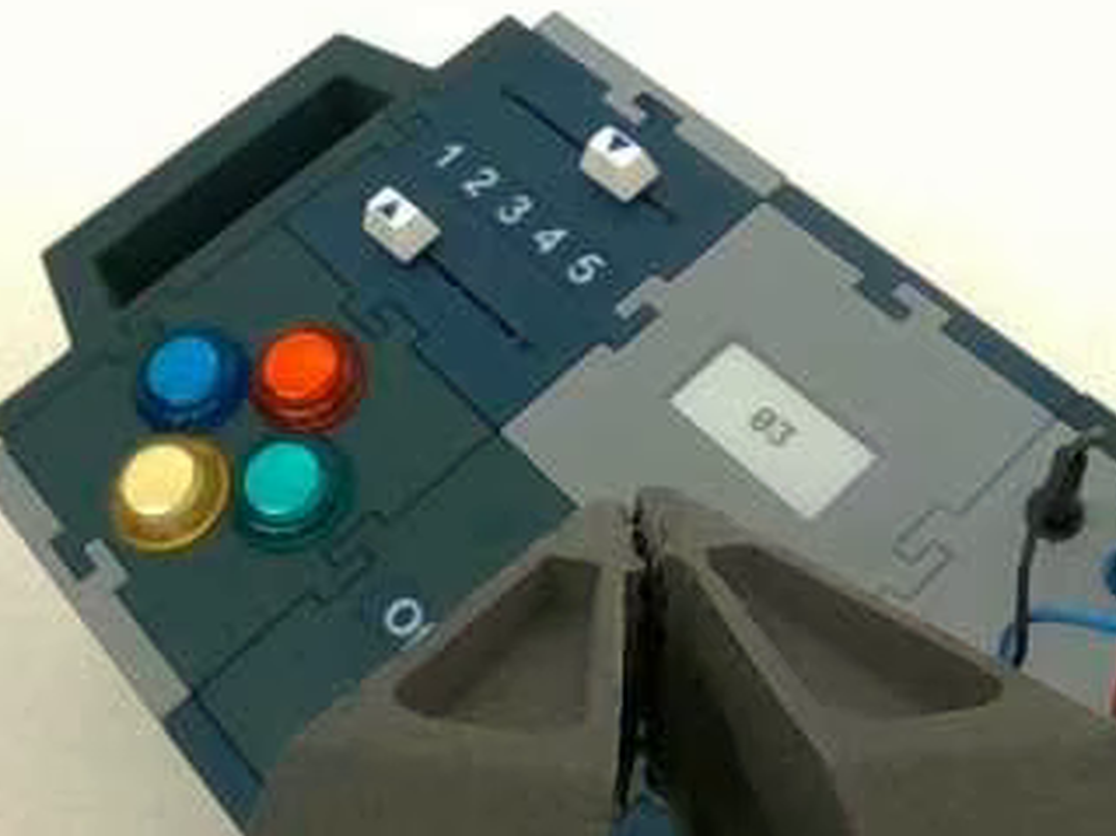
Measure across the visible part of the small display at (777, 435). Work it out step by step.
Real size ≈ 4.6 cm
Edges: (702, 372), (842, 489)
Size in the image = sqrt((842 - 702)^2 + (489 - 372)^2) = 182 px
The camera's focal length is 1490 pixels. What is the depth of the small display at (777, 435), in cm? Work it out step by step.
Distance = focal length * real size / size in the image = 1490 * 4.6 / 182 = 37.7 cm
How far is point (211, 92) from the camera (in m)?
0.591
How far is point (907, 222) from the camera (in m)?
0.502
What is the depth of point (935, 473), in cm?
36.1
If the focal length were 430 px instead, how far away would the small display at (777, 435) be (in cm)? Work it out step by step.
Distance = focal length * real size / size in the image = 430 * 4.6 / 182 = 10.9 cm
